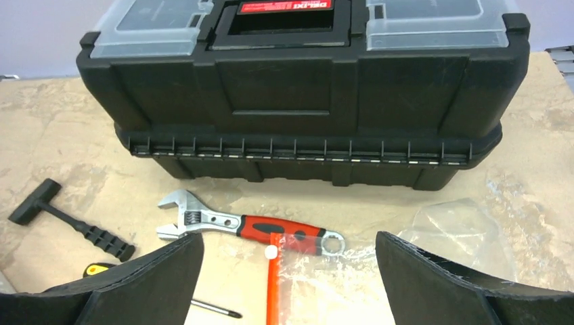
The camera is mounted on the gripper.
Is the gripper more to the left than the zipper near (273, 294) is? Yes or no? No.
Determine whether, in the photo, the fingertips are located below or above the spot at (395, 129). Below.
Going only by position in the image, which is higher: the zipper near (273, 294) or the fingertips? The fingertips.
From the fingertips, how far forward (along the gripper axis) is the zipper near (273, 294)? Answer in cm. 5.8
